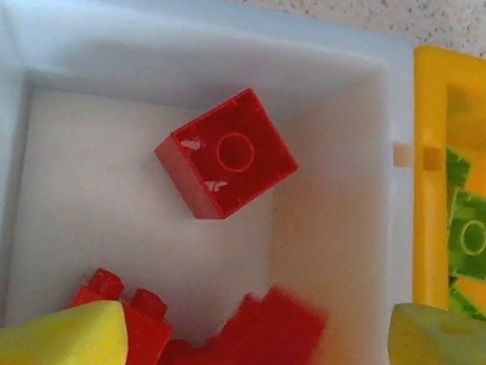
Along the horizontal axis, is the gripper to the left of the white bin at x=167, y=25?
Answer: no
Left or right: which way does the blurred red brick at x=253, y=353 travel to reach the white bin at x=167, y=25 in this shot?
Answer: left
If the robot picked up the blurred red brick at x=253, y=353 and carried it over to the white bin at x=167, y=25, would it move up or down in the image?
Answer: up
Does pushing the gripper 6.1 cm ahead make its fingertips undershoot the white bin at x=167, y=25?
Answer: no
